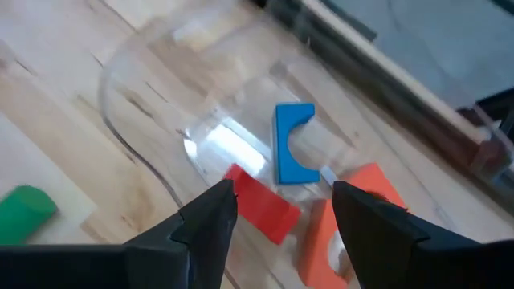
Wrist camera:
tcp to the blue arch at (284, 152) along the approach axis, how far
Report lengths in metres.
Measured along the approach axis, the fingertips are short of the blue arch at (284, 152) by 0.086 metres.

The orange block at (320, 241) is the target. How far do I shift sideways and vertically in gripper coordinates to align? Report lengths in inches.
Aligning the claw with the orange block at (320, 241) in gripper coordinates takes 1.2 inches right and 2.8 inches down.

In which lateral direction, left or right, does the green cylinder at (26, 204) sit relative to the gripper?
Relative to my fingers, the green cylinder at (26, 204) is on my left.

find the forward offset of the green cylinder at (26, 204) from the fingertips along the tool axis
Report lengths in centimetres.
The approach depth from the fingertips to the green cylinder at (26, 204) is about 6.1 centimetres.

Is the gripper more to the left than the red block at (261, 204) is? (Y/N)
N

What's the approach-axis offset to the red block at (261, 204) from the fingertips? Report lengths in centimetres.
Along where the gripper points, the separation between its tips and the red block at (261, 204) is 6.9 centimetres.

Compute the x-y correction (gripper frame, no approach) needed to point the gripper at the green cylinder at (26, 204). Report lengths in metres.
The alignment correction needed for the green cylinder at (26, 204) in the end effector's frame is 0.179 metres left and 0.048 metres down.

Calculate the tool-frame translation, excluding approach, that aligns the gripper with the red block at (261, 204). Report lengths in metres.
The in-plane displacement from the gripper axis to the red block at (261, 204) amounts to 0.011 metres left and 0.052 metres down.

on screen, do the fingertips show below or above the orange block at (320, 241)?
In the 2D image, the fingertips are above the orange block at (320, 241).

